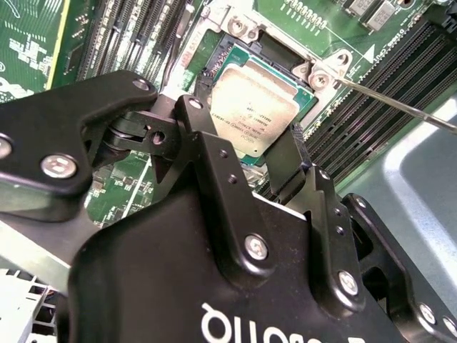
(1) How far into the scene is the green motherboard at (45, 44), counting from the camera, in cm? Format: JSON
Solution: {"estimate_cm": 12.8}
